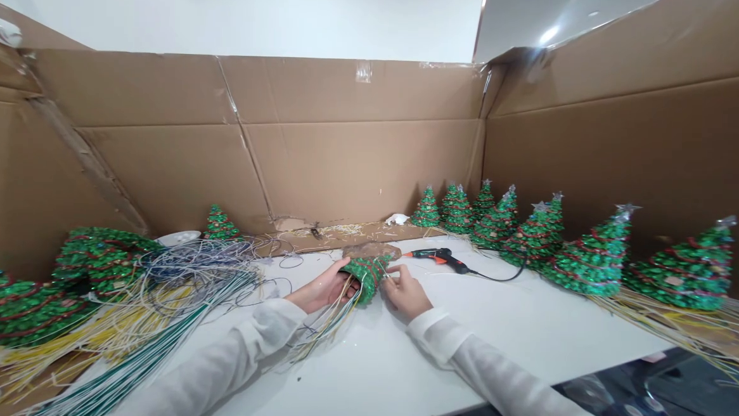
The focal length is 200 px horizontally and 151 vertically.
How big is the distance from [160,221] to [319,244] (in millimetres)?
491

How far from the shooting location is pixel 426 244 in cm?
58.8

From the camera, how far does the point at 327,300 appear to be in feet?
1.12

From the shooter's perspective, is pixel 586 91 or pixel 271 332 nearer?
pixel 271 332

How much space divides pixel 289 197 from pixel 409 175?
16.50 inches

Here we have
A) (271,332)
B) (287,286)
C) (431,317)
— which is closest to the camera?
(271,332)

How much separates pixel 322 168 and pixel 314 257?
35.4cm

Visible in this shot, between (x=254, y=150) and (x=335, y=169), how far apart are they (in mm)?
236

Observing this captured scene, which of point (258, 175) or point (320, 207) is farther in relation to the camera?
point (320, 207)

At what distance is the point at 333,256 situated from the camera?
0.53 m

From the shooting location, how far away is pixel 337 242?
1.988 feet

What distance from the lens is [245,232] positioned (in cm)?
64.8

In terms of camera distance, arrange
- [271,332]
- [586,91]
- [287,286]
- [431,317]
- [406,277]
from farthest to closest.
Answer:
1. [586,91]
2. [287,286]
3. [406,277]
4. [431,317]
5. [271,332]

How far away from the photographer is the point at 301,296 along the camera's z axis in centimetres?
28.5

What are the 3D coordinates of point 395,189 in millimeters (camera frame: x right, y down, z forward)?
(91, -88, 723)

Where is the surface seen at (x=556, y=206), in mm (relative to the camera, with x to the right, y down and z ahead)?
(448, -5, 504)

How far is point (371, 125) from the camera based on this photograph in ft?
1.95

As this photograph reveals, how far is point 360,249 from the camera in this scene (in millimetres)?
549

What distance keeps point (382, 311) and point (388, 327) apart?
33 millimetres

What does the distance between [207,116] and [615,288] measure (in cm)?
97.2

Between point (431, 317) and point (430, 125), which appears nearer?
point (431, 317)

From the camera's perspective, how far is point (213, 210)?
553mm

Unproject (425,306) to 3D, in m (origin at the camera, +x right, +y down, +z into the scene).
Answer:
(0.088, 0.206, 0.312)
